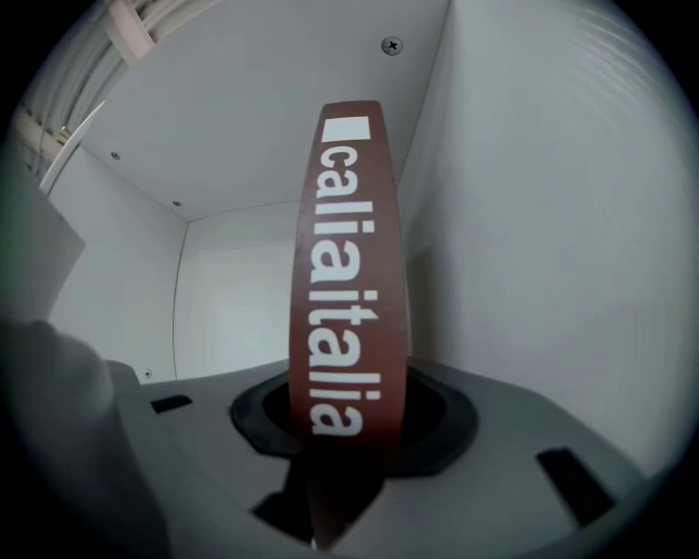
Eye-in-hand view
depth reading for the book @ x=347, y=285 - 6.3 centimetres
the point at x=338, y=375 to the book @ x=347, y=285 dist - 3.4 centimetres
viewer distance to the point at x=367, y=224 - 6.7 centimetres
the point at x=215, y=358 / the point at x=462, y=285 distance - 30.9 centimetres
